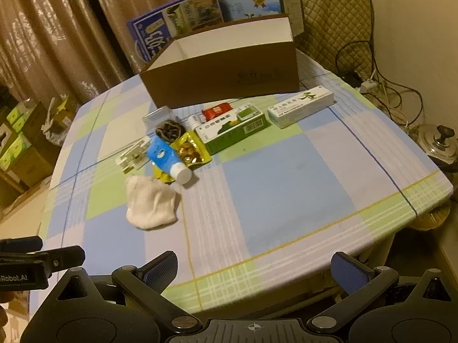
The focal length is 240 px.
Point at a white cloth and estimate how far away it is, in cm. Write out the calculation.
Pixel: (150, 202)
Edges: (151, 176), (151, 229)
Apparent size = 229 - 176 = 53 px
Physical size ≈ 7.7 cm
Depth = focal length · physical size / apparent size = 240 · 7.7 / 53 = 34.9 cm
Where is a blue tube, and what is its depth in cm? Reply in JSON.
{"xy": [167, 160], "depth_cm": 38.1}
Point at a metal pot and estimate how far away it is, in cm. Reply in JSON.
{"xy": [446, 145], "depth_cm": 48.5}
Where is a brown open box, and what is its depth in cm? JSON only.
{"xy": [223, 69], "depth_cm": 43.1}
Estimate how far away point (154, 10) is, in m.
0.475
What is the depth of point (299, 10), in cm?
56.9
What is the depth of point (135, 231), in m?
0.342
